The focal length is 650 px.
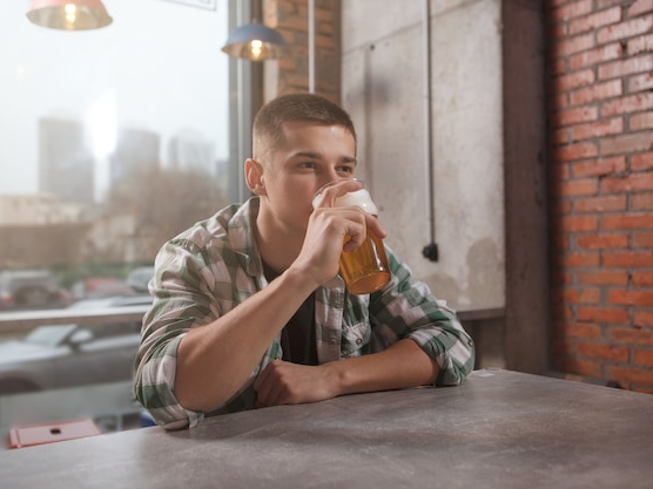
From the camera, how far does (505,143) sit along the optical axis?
2.82 meters

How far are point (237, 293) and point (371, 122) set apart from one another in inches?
88.7

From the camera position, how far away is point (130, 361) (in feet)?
11.9

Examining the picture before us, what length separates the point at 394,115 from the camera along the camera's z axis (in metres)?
3.41

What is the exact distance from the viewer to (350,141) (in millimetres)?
1515

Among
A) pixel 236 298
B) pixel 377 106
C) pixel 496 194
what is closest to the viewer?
pixel 236 298

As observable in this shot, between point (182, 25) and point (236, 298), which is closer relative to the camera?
point (236, 298)

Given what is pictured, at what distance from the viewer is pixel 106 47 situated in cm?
337

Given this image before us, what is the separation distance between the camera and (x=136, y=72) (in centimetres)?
343

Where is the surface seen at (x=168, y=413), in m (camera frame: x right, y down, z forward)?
(-0.27, 0.29, 1.10)

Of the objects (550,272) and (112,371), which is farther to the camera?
(112,371)

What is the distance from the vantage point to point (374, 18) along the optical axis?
3557 mm

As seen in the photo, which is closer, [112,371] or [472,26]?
[472,26]

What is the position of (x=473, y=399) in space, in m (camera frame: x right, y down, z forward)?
(0.27, 0.29, 1.20)

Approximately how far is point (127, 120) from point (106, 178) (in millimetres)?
329

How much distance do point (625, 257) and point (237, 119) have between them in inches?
86.6

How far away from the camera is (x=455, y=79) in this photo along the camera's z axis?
10.0 feet

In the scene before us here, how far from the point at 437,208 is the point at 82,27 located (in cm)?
177

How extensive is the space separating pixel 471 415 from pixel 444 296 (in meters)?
2.08

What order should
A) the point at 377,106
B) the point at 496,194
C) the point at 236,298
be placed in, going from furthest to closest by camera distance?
the point at 377,106, the point at 496,194, the point at 236,298

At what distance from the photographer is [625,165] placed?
102 inches

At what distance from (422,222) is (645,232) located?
104cm

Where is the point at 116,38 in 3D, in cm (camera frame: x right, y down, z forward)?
(-110, -108, 339)
